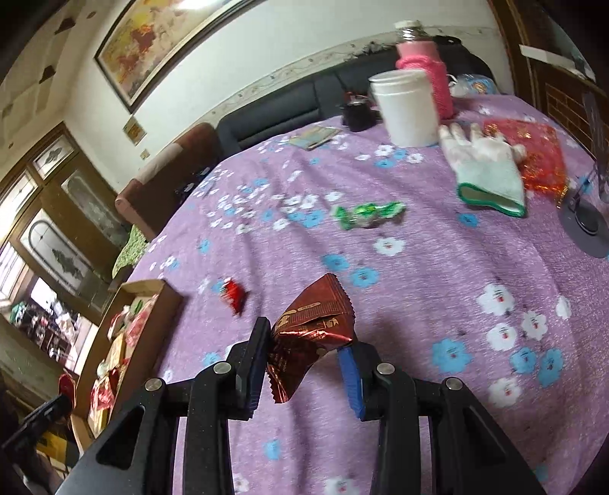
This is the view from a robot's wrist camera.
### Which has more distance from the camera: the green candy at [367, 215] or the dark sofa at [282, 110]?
It would be the dark sofa.

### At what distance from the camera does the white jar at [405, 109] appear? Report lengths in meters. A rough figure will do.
Looks like 0.23 m.

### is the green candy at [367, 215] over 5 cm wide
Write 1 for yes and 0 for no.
0

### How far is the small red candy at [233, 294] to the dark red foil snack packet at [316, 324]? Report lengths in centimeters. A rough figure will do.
Approximately 14 cm.

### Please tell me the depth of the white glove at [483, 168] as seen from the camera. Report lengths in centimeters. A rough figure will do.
16 cm, roughly.

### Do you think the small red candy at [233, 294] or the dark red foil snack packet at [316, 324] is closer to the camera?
I'd say the dark red foil snack packet.

